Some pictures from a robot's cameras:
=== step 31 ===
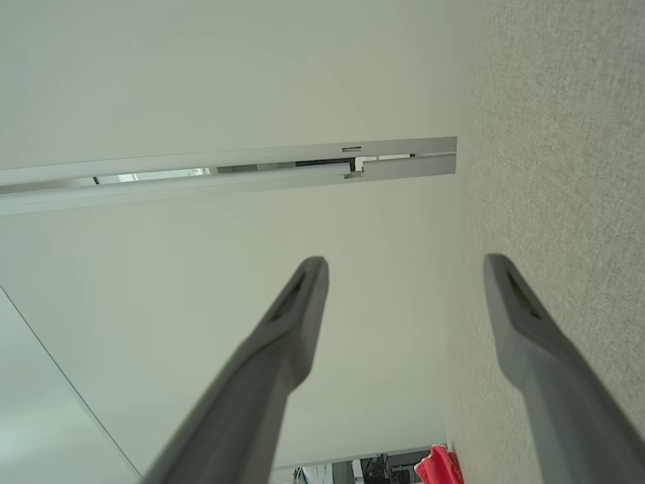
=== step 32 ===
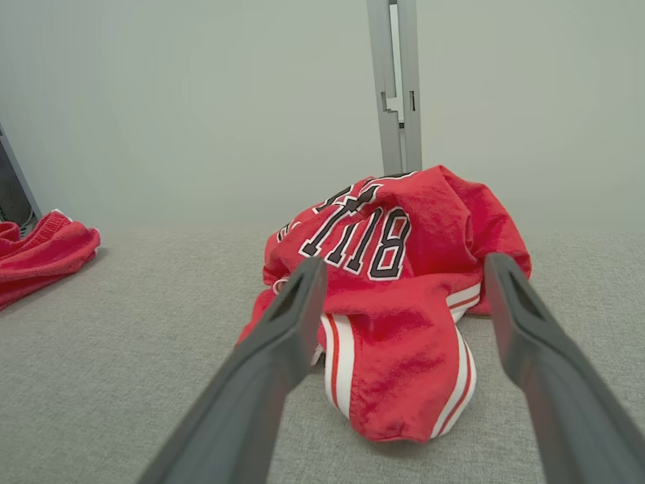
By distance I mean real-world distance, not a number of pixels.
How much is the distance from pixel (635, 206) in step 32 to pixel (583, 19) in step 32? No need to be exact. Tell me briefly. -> Looks like 34 cm.
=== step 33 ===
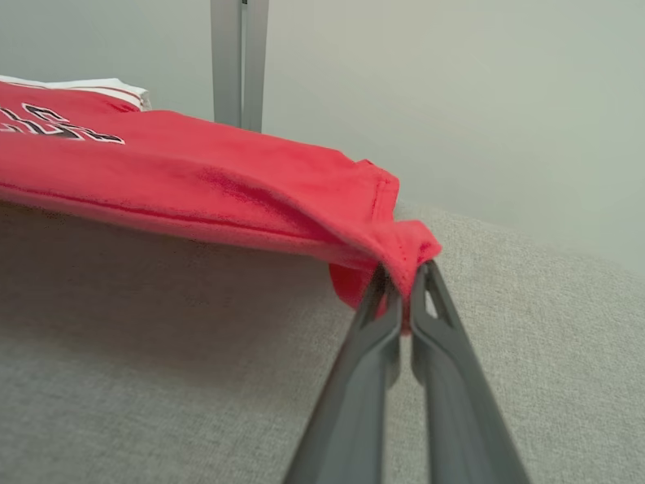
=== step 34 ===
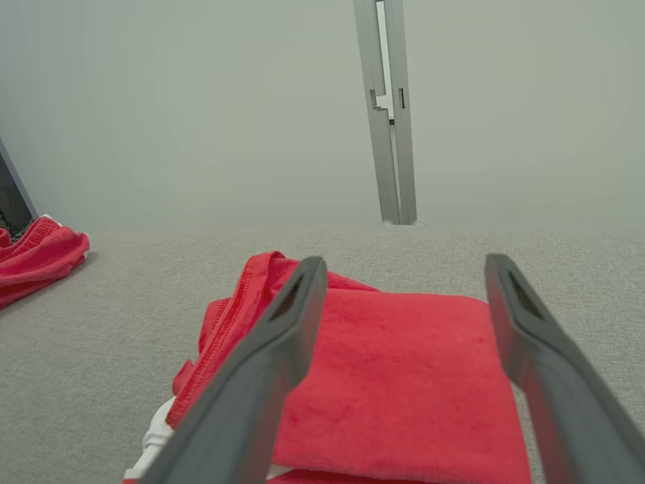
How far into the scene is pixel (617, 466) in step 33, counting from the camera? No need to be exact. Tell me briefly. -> 17 cm or so.
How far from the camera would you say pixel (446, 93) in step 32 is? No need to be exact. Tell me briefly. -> 68 cm, roughly.
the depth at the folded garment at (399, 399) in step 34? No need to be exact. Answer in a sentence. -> That's 22 cm.
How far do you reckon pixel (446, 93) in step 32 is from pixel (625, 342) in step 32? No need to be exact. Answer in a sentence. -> It's about 54 cm.
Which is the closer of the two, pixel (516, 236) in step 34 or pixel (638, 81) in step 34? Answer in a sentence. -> Pixel (516, 236) in step 34 is nearer.
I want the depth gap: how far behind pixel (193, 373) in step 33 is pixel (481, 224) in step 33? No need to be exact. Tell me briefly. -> Around 15 cm deeper.
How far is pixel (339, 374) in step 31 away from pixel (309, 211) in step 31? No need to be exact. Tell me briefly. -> Around 50 cm.
